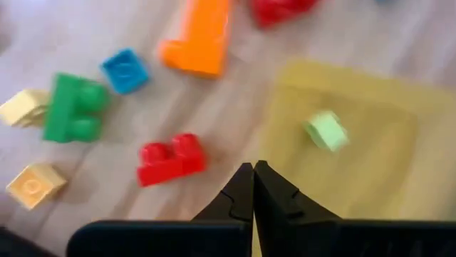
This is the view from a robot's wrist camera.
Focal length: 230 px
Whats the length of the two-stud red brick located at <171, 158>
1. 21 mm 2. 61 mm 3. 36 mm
2. 61 mm

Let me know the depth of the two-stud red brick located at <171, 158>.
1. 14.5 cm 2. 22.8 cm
2. 22.8 cm

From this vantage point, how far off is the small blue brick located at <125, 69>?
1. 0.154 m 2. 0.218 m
2. 0.218 m

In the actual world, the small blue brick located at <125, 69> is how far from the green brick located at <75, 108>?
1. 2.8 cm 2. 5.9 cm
2. 5.9 cm

